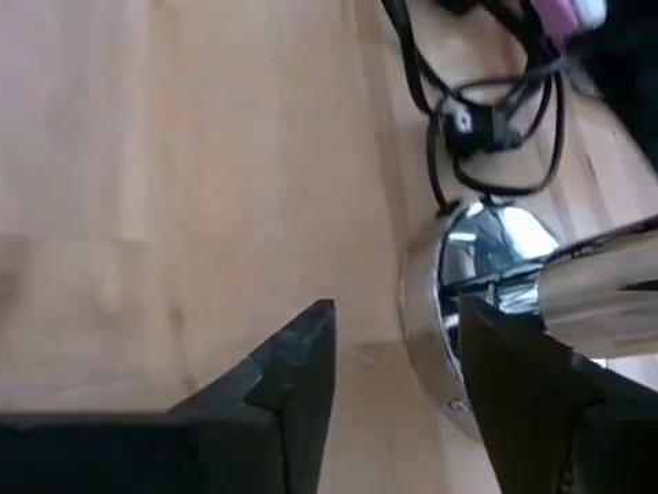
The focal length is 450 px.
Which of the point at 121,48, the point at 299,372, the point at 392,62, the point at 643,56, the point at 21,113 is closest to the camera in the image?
the point at 299,372

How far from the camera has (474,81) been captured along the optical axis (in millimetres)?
235

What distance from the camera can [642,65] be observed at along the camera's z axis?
0.304 ft

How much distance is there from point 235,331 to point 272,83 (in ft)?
0.303

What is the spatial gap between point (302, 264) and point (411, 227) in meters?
0.054

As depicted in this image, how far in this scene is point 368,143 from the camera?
7.10 inches

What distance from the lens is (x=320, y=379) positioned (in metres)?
0.083

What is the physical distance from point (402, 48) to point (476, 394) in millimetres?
176

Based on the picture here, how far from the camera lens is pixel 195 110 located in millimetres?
146

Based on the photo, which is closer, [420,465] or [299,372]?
[299,372]

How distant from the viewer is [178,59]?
0.149 metres

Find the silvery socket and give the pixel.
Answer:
(490, 297)

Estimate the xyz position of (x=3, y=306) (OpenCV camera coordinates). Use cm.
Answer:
(-7.4, 1.4, 10.4)

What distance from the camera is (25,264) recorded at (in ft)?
0.358

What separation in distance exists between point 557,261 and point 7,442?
14.4 centimetres

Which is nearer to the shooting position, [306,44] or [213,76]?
[213,76]

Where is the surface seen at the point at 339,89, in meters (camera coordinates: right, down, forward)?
(0.004, -0.064, 0.182)

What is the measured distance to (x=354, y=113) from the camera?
0.182 meters
